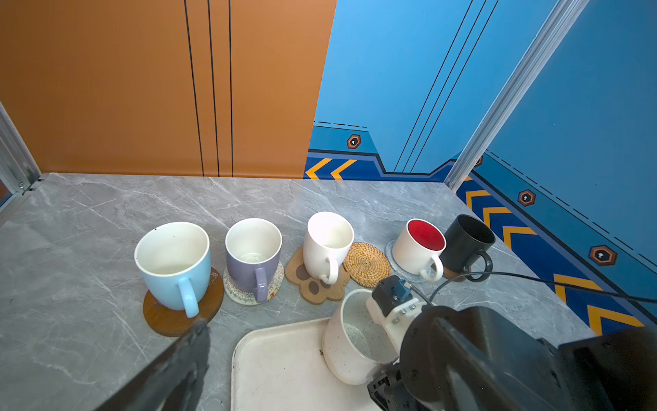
(1) From the camera's viewpoint, is pixel x=241, y=146 closer in than pixel x=279, y=56?
Solution: No
(2) how much deeper in the frame is pixel x=491, y=85 than pixel x=96, y=324
Solution: ~37.3 centimetres
(3) Give the depth of pixel x=388, y=132 relative to the camera.
Solution: ~69.7 centimetres
(4) Please tell me the depth of pixel x=289, y=120 as seen from the camera.
Solution: ~58.6 centimetres
(5) Pixel x=207, y=99 is how far from the camera?
Solution: ~51.1 centimetres
(6) I'd like to know the distance between pixel x=289, y=120 and pixel x=388, y=132.
Solution: ~30.6 centimetres
